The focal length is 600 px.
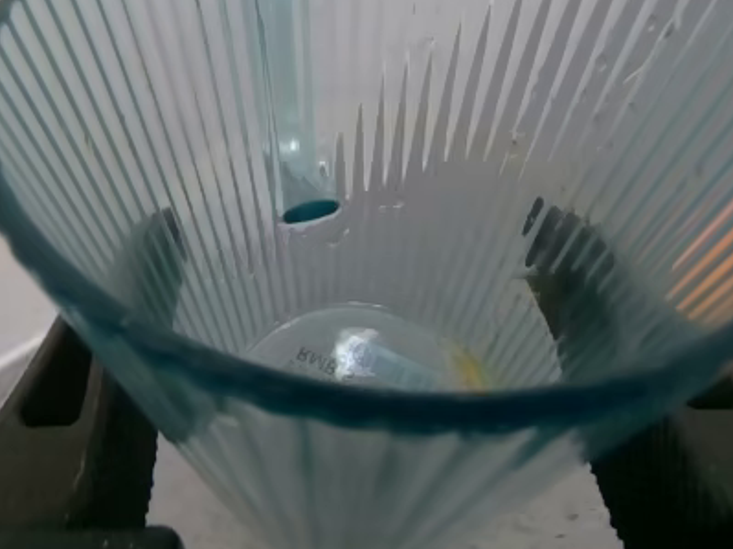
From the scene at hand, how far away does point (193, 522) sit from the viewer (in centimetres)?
32.2

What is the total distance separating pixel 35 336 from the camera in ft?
1.398

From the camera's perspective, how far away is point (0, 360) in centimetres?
42.2

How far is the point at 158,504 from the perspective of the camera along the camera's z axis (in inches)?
13.09

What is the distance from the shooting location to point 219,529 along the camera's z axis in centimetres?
31.7

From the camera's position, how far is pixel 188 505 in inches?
12.92
